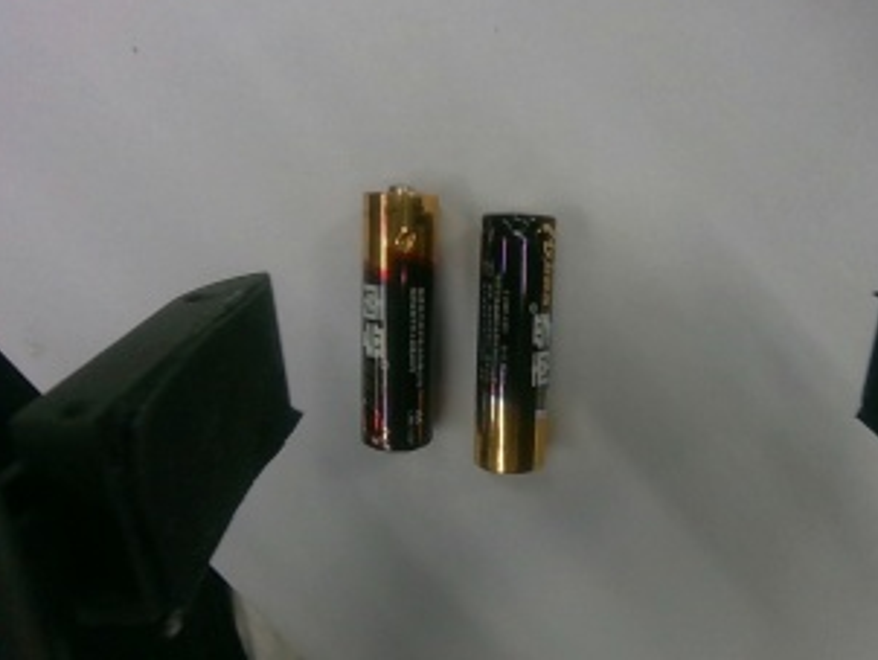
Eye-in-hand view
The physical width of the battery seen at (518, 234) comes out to 14mm.
